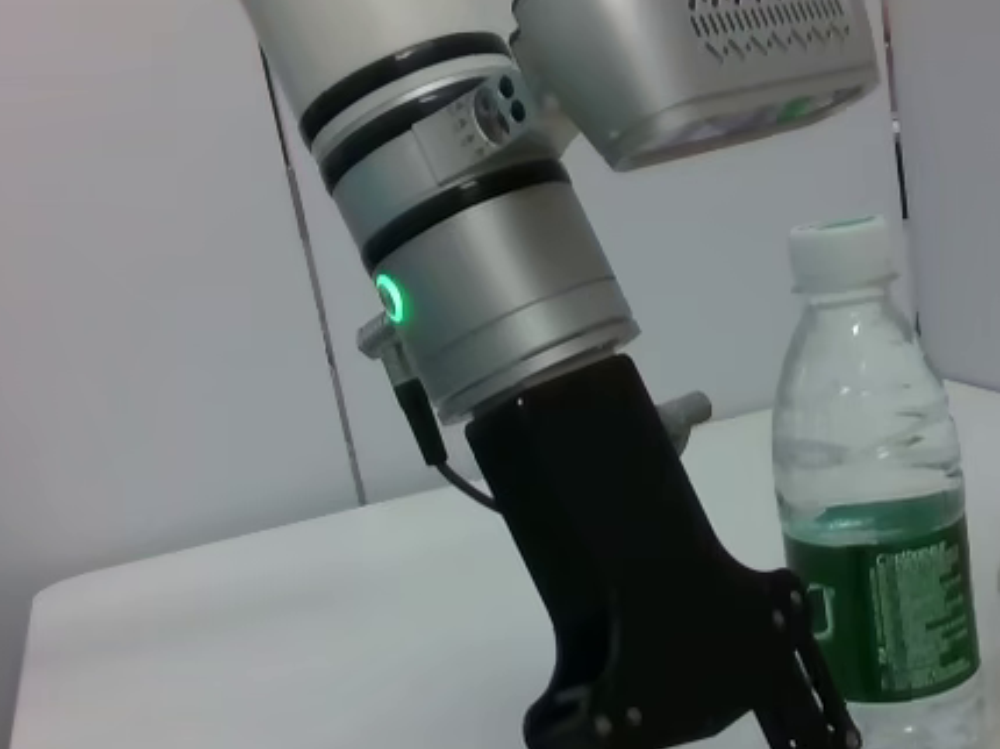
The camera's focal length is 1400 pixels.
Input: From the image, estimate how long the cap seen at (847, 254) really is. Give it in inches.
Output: 1.2 inches
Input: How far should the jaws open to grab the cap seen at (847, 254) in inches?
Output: 0.8 inches
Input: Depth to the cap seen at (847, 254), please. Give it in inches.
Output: 16.6 inches
